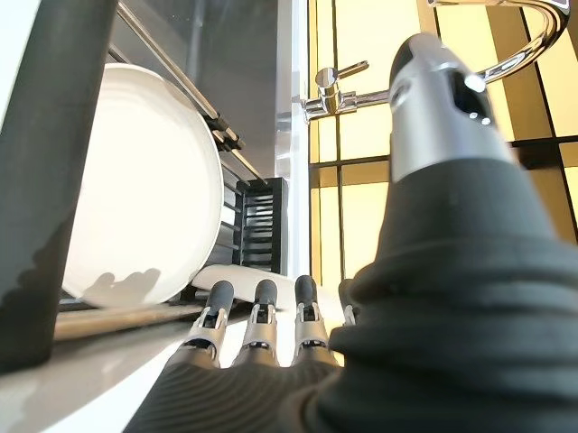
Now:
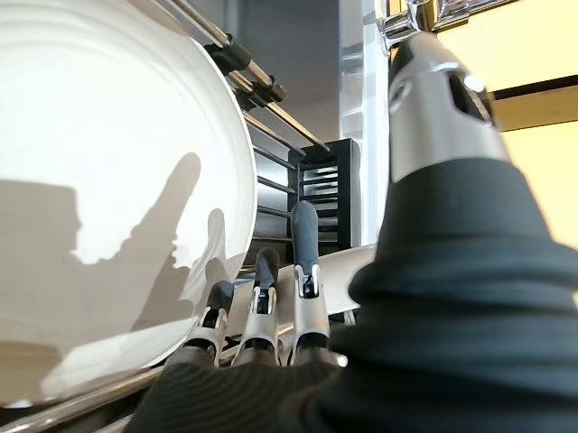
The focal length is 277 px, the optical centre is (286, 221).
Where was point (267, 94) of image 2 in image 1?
[233, 144]
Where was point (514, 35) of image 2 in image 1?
[383, 123]
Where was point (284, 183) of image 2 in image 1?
[233, 204]
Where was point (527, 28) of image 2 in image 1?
[390, 120]
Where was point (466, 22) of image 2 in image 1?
[355, 112]
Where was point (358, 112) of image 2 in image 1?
[288, 158]
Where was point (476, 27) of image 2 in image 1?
[362, 114]
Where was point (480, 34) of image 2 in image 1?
[364, 119]
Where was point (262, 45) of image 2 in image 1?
[221, 105]
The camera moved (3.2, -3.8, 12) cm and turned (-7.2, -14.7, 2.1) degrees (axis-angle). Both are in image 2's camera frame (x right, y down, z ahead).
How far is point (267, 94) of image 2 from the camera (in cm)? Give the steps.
Match in image 1: (233, 144)
Lens distortion: small
Corrected for the turn = (233, 144) rotated by (7.2, 14.7, -2.1) degrees = (301, 107)
Disparity in x = 301 - 267 = 34 px
Pixels from centre = 301 - 286 = 15 px
Depth = (focal length * move right - pixels from centre * move ahead) / disparity = (277 * 3.2 - 15 * 12) / 34 = (886.4 - 180) / 34 = 706.4 / 34 = 20.8 cm
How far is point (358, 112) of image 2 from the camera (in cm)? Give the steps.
Match in image 1: (288, 158)
Lens distortion: small
Corrected for the turn = (288, 158) rotated by (7.2, 14.7, -2.1) degrees = (359, 116)
Disparity in y = 116 - 112 = 4 px, too small to triangulate
Depth ~ 36.4 cm
